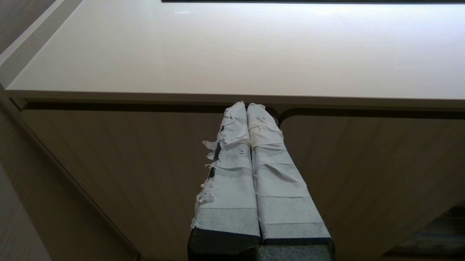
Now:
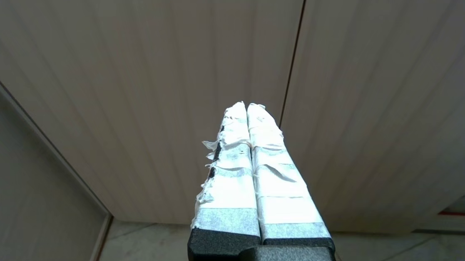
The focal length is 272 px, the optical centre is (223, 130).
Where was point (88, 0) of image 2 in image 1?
out of view
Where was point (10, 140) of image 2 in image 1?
out of view
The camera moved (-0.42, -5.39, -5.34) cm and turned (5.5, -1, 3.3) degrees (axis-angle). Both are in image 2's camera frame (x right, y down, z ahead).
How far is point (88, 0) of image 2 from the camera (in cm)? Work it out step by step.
In image 1: out of view, so can't triangulate
Estimated depth: about 32.0 cm
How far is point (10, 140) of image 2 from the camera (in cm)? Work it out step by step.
In image 1: out of view, so can't triangulate
Estimated depth: about 53.0 cm
